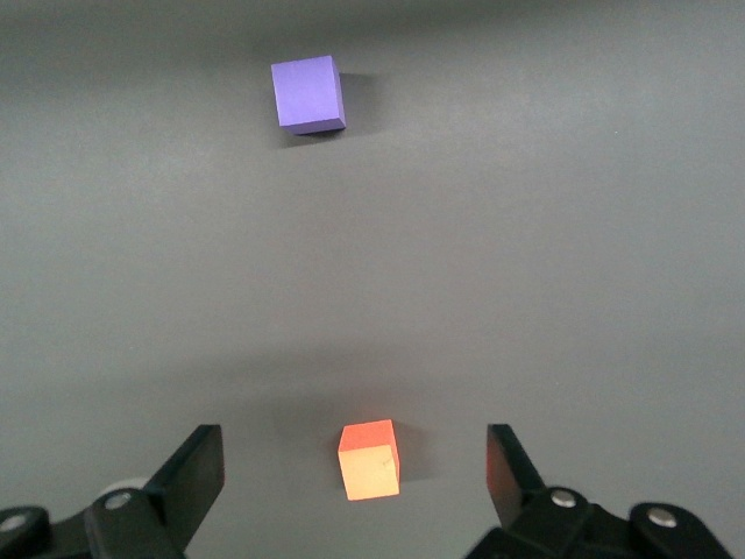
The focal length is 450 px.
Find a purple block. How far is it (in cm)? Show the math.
Position in the image: (306, 84)
Opposite edges: (303, 60), (313, 131)
Span in the image = √((313 - 303)² + (131 - 60)²) = 72 px
Actual span ≈ 6.8 cm
Depth = focal length · actual span / span in the image = 450 · 6.8 / 72 = 42.5 cm
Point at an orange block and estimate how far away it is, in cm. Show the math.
Position in the image: (368, 453)
Opposite edges: (363, 424), (374, 498)
Span in the image = √((374 - 363)² + (498 - 424)²) = 75 px
Actual span ≈ 8.3 cm
Depth = focal length · actual span / span in the image = 450 · 8.3 / 75 = 49.8 cm
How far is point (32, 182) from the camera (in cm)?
53.0
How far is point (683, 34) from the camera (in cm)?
47.0
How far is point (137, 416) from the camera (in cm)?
57.5
